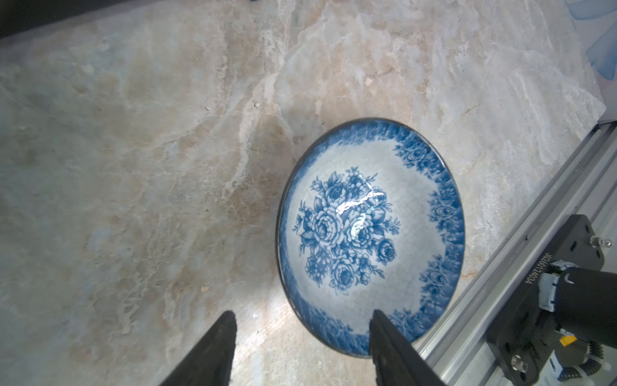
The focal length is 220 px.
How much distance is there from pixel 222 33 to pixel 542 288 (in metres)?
0.370

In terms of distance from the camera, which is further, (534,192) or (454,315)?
(534,192)

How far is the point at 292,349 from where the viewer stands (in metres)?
0.155

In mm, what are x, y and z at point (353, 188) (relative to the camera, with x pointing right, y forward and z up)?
(36, 160, 6)

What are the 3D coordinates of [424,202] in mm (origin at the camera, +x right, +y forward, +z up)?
(82, 147, -3)

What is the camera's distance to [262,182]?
0.503 ft

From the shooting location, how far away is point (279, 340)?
152mm

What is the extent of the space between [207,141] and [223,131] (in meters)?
0.012

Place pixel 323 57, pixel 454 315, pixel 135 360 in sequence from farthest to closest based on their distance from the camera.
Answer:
pixel 454 315
pixel 323 57
pixel 135 360

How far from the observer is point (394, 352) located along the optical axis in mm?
71

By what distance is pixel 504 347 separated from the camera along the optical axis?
0.690ft

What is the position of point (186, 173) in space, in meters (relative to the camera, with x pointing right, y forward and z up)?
(-0.075, 0.139, 0.014)

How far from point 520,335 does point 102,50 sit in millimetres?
407

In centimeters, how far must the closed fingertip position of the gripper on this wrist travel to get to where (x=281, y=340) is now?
7.4

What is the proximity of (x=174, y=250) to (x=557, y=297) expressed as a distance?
35.0cm

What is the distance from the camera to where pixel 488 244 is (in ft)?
0.725

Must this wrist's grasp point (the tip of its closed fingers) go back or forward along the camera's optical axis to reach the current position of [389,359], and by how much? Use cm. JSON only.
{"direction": "back", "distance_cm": 1.9}

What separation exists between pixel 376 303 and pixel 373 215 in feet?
0.188

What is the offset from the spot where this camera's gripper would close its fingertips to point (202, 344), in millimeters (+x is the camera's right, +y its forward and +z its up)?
(-34, -21, 4)

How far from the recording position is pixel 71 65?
0.123 m

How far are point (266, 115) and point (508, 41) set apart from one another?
293mm

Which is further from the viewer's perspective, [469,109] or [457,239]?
[469,109]

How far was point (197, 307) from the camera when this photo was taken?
138 millimetres

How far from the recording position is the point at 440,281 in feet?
0.440

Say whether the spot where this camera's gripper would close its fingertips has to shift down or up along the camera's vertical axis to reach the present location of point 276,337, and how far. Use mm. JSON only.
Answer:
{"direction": "down", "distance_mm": 41}

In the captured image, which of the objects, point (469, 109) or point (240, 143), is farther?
point (469, 109)

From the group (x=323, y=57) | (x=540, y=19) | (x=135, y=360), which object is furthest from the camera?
(x=540, y=19)
